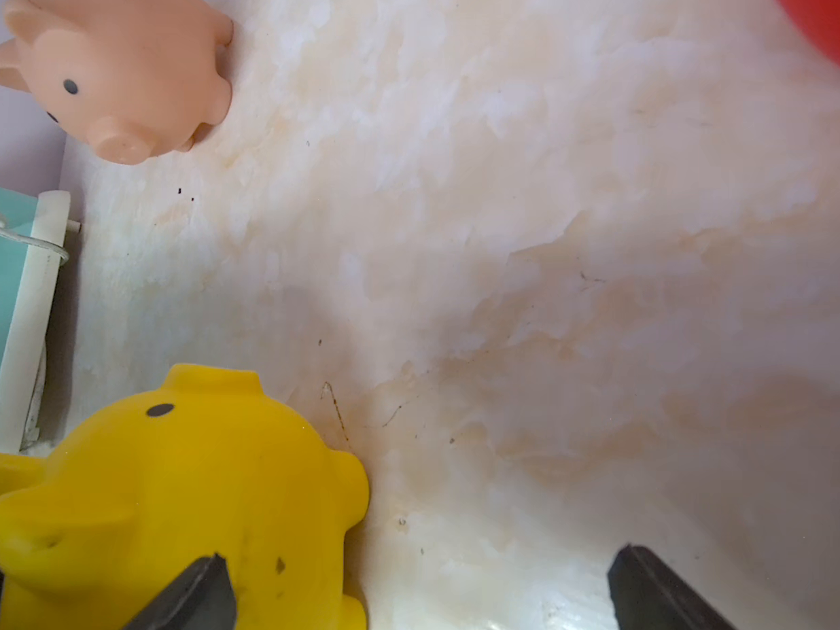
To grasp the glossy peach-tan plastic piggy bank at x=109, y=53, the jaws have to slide left.
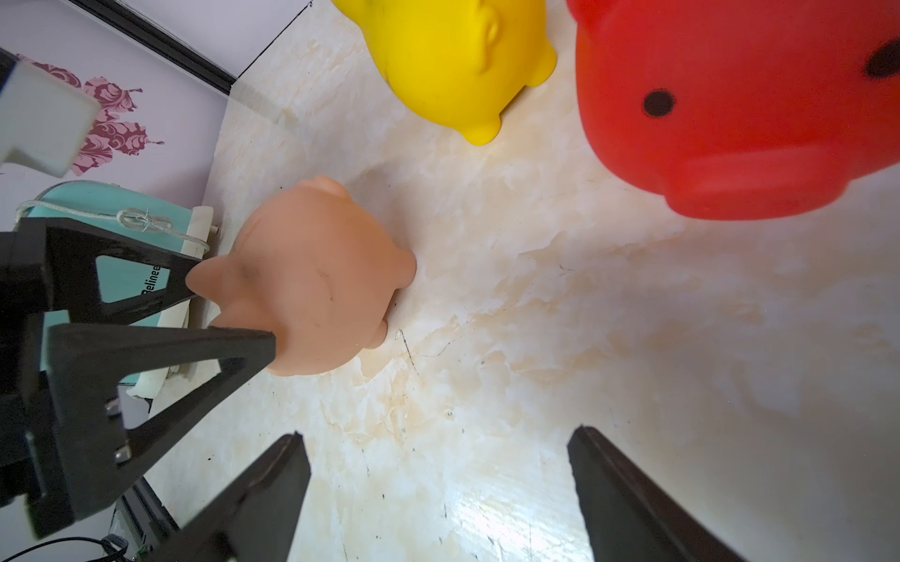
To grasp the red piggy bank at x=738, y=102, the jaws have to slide right.
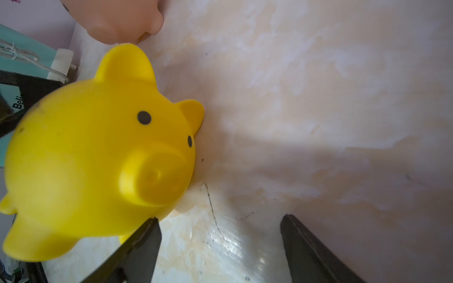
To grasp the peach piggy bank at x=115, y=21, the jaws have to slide left.
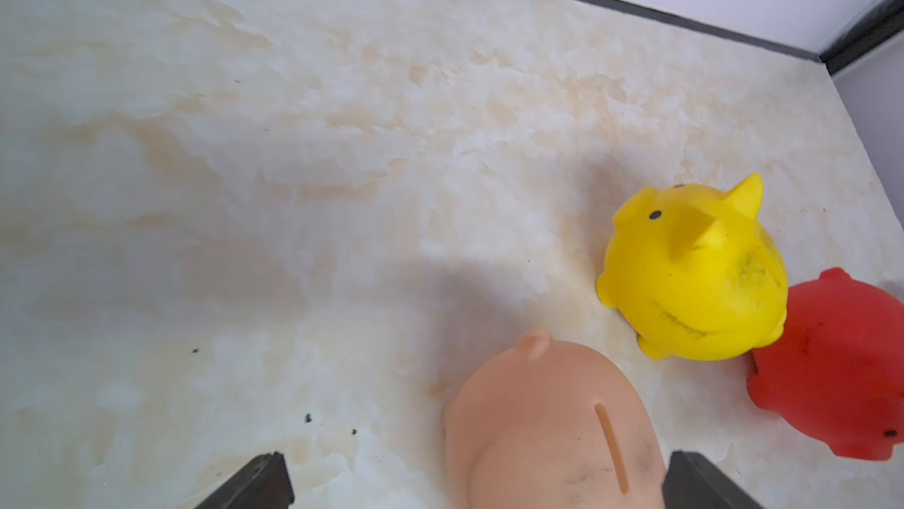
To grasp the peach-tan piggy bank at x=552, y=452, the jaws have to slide right.
